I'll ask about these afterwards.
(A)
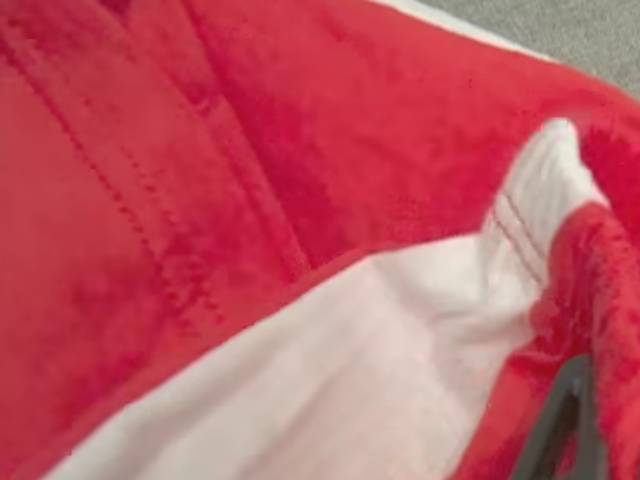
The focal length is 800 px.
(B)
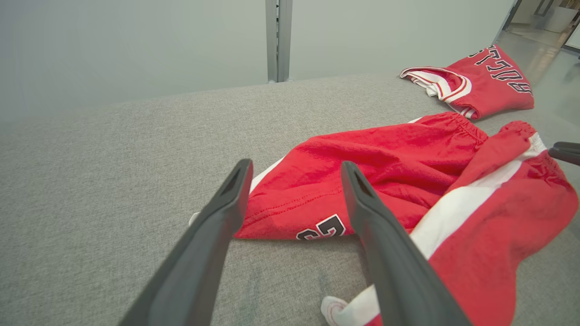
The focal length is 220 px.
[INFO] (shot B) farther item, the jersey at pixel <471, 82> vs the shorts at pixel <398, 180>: The jersey
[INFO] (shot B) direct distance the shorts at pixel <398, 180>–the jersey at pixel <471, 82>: 12.5 inches
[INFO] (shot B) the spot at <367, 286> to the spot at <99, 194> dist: 9.2 inches
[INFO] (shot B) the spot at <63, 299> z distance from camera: 5.1 inches
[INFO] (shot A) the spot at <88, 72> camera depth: 5.8 inches
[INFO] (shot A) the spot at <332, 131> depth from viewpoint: 6.0 inches
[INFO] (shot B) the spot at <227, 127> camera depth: 10.7 inches
